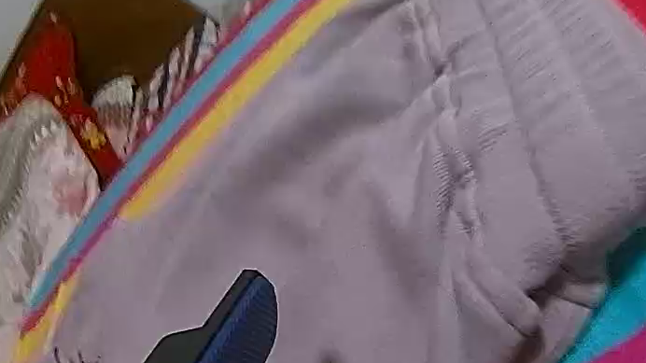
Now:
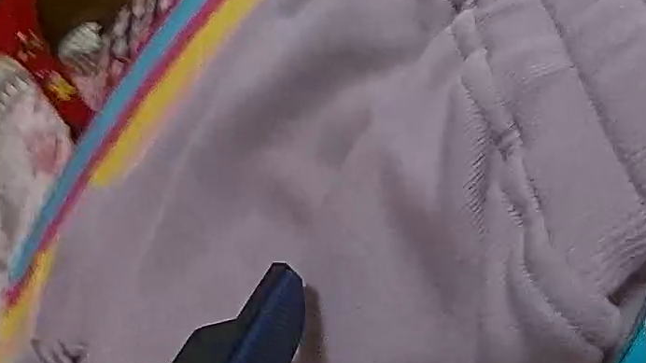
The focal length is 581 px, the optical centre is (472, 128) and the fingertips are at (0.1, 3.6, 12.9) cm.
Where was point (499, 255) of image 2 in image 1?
[450, 261]
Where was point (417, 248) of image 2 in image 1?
[391, 258]
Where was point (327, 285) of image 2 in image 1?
[316, 292]
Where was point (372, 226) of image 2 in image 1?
[357, 242]
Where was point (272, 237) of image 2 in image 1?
[275, 256]
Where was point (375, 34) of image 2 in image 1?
[373, 92]
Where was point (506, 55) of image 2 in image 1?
[469, 111]
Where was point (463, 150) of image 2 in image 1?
[432, 184]
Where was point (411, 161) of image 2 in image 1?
[392, 192]
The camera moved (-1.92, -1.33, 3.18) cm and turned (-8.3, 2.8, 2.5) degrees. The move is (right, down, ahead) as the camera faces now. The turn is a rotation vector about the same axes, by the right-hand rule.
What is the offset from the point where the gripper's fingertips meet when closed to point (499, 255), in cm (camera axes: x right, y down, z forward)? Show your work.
In image 1: (450, 261)
Lens distortion: small
Without the rotation = (450, 261) rotated by (8.3, -2.8, -2.5) degrees = (426, 176)
Disparity in y = 176 - 255 = -79 px
Pixels from centre = 176 - 128 = 48 px
Depth = (focal length * move down - pixels from centre * move ahead) / disparity = (581 * (-1.33) - 48 * 3.18) / (-79) = (-772.73 - 152.64) / (-79) = -925.37 / (-79) = 11.7 cm
Right of the camera = (x - centre x) * depth / focal length = (499 - 472) * 11.7 / 581 = 0.5 cm
Down from the camera = (y - centre y) * depth / focal length = (255 - 128) * 11.7 / 581 = 2.6 cm
Offset = (right, down, depth) - fingertips = (0.5, 2.6, 11.7) - (0.1, 3.6, 12.9) = (0.4, -1.0, -1.2) cm
Between the fingers? maybe
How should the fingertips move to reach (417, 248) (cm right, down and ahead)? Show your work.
In image 1: (391, 258)
Lens distortion: small
Without the rotation = (391, 258) rotated by (8.3, -2.8, -2.5) degrees = (368, 176)
Disparity in y = 176 - 248 = -72 px
Pixels from centre = 176 - 128 = 48 px
Depth = (focal length * move down - pixels from centre * move ahead) / disparity = (581 * (-1.33) - 48 * 3.18) / (-72) = (-772.73 - 152.64) / (-72) = -925.37 / (-72) = 12.9 cm
Right of the camera = (x - centre x) * depth / focal length = (417 - 472) * 12.9 / 581 = -1.2 cm
Down from the camera = (y - centre y) * depth / focal length = (248 - 128) * 12.9 / 581 = 2.7 cm
Offset = (right, down, depth) - fingertips = (-1.2, 2.7, 12.9) - (0.1, 3.6, 12.9) = (-1.3, -0.9, 0.0) cm
Between the fingers? yes
